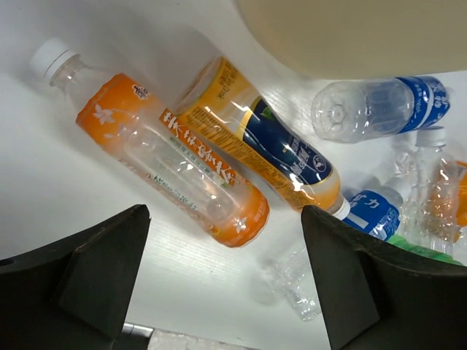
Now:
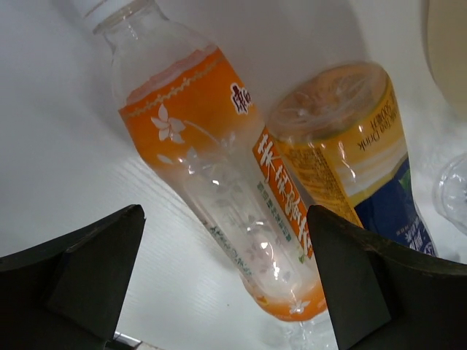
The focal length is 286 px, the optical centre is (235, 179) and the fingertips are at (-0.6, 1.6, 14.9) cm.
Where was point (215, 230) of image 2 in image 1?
[157, 178]
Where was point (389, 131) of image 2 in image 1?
[234, 84]
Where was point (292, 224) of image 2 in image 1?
[208, 163]
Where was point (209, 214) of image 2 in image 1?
[148, 166]
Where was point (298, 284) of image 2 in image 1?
[231, 204]
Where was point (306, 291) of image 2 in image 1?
[240, 209]
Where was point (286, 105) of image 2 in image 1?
[182, 97]
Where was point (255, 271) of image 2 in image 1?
[197, 203]
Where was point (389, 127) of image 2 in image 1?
[233, 81]
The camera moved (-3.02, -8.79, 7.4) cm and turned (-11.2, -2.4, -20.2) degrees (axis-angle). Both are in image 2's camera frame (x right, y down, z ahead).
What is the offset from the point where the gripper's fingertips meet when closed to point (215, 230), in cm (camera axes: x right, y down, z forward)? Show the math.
Match in image 1: (157, 178)
Lens distortion: small
With the camera's turn undone = (157, 178) rotated by (11.2, 2.4, 20.2) degrees = (183, 97)
Disparity in y = 97 − 230 = -133 px
Pixels from centre = 97 − 179 = -82 px
Depth = (focal length × move down − pixels from centre × move ahead) / disparity = (286 × (-8.79) − (-82) × 7.4) / (-133) = (-2513.94 − (-606.8)) / (-133) = -1907.14 / (-133) = 14.3 cm
Right of the camera = (x − centre x) × depth / focal length = (215 − 235) × 14.3 / 286 = -1.0 cm
Down from the camera = (y − centre y) × depth / focal length = (230 − 179) × 14.3 / 286 = 2.6 cm
Offset = (right, down, depth) − fingertips = (-1.0, 2.6, 14.3) − (-0.6, 1.6, 14.9) = (-0.4, 1.0, -0.6) cm
Is that point where the fingertips would close? yes
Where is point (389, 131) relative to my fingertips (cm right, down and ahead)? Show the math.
Match in image 1: (234, 84)
Lens distortion: small
With the camera's turn undone = (234, 84) rotated by (11.2, 2.4, 20.2) degrees = (293, 26)
Disparity in y = 26 − 131 = -105 px
Pixels from centre = 26 − 179 = -153 px
Depth = (focal length × move down − pixels from centre × move ahead) / disparity = (286 × (-8.79) − (-153) × 7.4) / (-105) = (-2513.94 − (-1132.2)) / (-105) = -1381.74 / (-105) = 13.2 cm
Right of the camera = (x − centre x) × depth / focal length = (389 − 235) × 13.2 / 286 = 7.1 cm
Down from the camera = (y − centre y) × depth / focal length = (131 − 179) × 13.2 / 286 = -2.2 cm
Offset = (right, down, depth) − fingertips = (7.1, -2.2, 13.2) − (-0.6, 1.6, 14.9) = (7.7, -3.8, -1.7) cm
Is that point where the fingertips would close? no
